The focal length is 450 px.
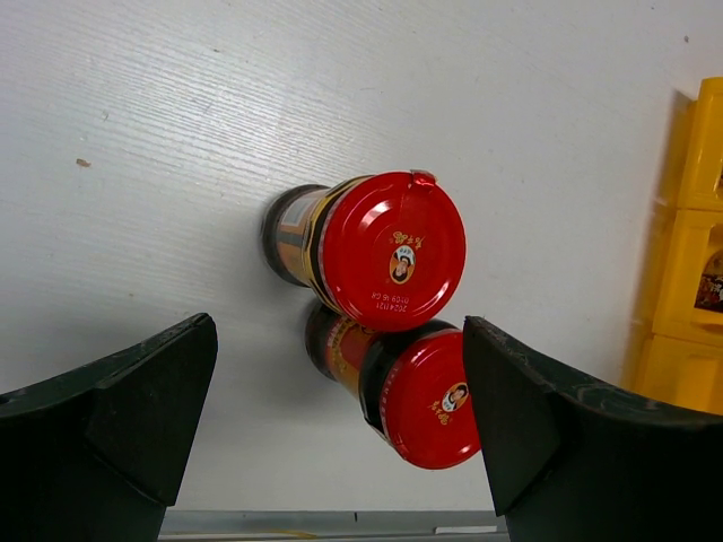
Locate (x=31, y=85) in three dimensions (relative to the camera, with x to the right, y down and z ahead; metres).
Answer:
(-0.170, -0.100, 0.232)

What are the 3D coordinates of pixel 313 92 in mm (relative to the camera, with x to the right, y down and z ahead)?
(-26, -120, 290)

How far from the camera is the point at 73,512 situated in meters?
0.076

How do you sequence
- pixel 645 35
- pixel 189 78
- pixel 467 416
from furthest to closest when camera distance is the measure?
1. pixel 645 35
2. pixel 189 78
3. pixel 467 416

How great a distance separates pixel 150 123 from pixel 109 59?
0.126 ft

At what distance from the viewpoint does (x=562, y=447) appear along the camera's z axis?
0.255 feet

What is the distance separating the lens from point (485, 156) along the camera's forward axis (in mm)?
349

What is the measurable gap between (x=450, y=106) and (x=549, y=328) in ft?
0.710

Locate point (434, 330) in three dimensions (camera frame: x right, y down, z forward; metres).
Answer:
(0.037, 0.025, 0.203)

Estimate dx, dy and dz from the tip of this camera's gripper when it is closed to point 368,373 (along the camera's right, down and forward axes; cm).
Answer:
(1.3, 3.0, 6.3)

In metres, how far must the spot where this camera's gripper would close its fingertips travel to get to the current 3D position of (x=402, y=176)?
0.066

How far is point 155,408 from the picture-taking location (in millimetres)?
104

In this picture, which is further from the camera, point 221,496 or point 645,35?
point 645,35

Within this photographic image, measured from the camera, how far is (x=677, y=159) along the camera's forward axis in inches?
17.28

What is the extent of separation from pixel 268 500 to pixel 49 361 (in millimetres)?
174

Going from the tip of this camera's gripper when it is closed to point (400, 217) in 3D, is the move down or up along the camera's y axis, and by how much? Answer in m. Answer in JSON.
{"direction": "up", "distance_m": 0.040}

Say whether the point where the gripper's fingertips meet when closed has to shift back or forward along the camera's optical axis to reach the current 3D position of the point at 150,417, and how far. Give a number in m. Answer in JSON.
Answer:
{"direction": "back", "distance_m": 0.047}

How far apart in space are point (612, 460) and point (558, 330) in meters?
0.378

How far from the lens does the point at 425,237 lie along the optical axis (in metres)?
0.182

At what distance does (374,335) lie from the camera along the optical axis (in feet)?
0.748

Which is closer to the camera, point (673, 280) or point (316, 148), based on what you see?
point (316, 148)

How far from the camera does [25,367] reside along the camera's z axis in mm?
249

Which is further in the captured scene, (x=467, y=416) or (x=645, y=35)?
(x=645, y=35)

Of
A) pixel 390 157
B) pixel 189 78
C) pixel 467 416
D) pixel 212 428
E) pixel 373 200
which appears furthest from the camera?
pixel 390 157

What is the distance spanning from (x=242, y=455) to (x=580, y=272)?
331 mm

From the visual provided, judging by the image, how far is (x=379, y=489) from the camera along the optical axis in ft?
1.166

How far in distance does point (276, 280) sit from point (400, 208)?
0.145m
